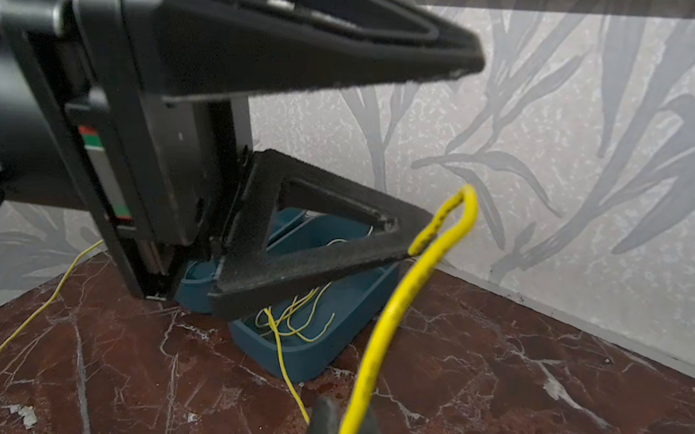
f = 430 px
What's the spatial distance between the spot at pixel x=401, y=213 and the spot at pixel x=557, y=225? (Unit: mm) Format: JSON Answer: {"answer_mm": 470}
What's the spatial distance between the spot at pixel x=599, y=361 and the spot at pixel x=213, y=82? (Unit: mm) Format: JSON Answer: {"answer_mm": 565}
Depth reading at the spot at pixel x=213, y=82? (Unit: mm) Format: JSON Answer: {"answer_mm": 88}
